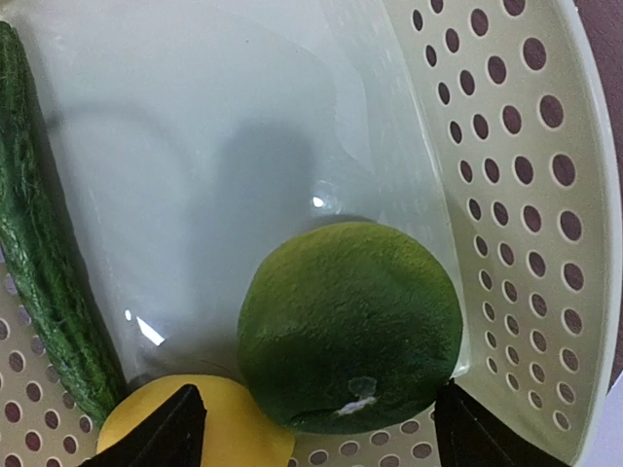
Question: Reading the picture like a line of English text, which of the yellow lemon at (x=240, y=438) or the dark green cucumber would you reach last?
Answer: The yellow lemon

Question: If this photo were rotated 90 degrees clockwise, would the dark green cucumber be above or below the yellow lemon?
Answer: Above

